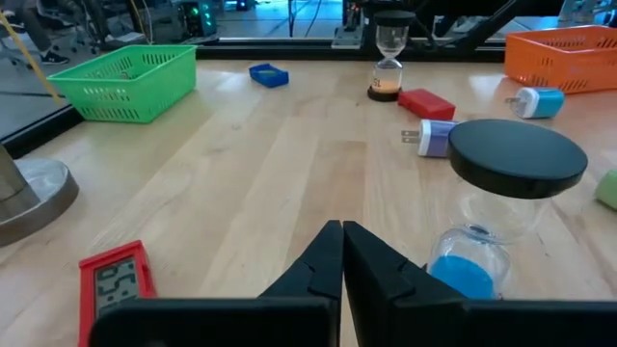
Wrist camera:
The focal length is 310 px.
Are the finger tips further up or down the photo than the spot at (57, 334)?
Up
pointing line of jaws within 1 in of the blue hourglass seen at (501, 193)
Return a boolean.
False
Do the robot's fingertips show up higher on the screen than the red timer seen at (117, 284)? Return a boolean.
True
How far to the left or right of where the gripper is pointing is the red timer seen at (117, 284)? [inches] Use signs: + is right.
-4.7
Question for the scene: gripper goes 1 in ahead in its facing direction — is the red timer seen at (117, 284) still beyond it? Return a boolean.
True
